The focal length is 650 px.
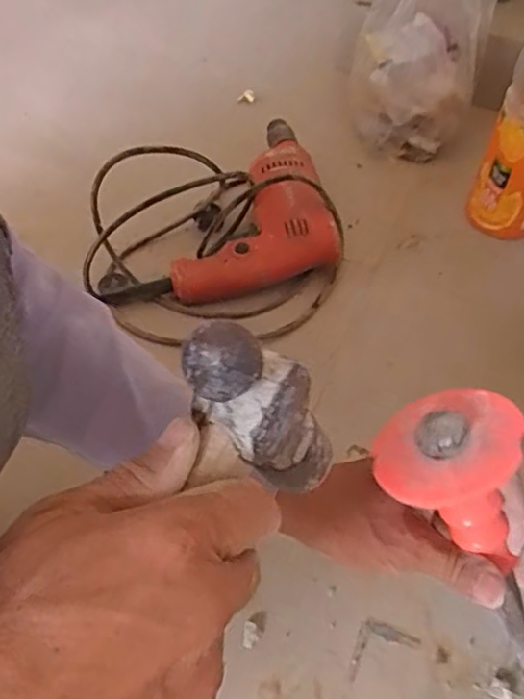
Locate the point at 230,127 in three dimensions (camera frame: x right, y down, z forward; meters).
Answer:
(-0.041, -0.290, 0.833)

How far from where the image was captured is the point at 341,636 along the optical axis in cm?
45.7

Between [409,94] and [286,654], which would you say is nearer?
[286,654]

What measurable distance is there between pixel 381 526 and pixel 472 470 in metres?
0.066

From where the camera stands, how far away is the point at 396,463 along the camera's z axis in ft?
1.082

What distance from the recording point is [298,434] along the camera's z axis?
26.1 cm

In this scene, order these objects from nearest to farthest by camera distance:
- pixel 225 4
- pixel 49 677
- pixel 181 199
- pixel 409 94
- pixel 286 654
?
1. pixel 49 677
2. pixel 286 654
3. pixel 181 199
4. pixel 409 94
5. pixel 225 4

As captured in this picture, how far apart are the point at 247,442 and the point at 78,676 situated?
3.59 inches

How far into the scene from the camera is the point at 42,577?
7.40 inches

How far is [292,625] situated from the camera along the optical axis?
46.0 cm

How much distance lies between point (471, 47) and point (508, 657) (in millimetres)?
638

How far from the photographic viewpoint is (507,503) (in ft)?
1.157

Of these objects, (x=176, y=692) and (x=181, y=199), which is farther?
(x=181, y=199)

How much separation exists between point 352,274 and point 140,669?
55.1 centimetres

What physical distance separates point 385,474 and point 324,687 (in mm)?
195

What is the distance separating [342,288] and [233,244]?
12.8 centimetres

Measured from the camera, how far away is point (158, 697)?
0.628 feet

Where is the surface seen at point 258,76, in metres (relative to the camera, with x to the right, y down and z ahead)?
(-0.005, -0.384, 0.896)

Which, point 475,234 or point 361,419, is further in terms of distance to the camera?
point 475,234

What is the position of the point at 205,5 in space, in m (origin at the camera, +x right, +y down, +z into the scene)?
(-0.092, -0.561, 1.035)

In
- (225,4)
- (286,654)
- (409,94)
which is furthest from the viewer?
(225,4)

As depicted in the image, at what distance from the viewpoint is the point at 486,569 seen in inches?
13.47

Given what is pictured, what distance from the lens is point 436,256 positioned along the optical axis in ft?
2.349
